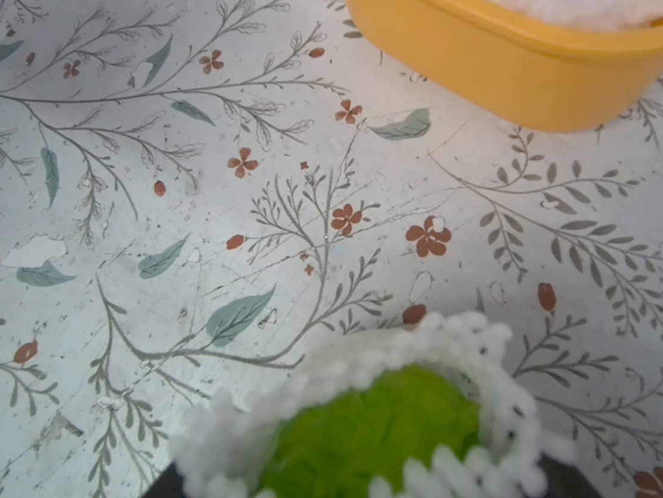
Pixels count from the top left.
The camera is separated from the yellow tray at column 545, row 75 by 5.0 in.
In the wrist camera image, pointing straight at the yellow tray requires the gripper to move up.
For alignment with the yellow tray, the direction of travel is right.
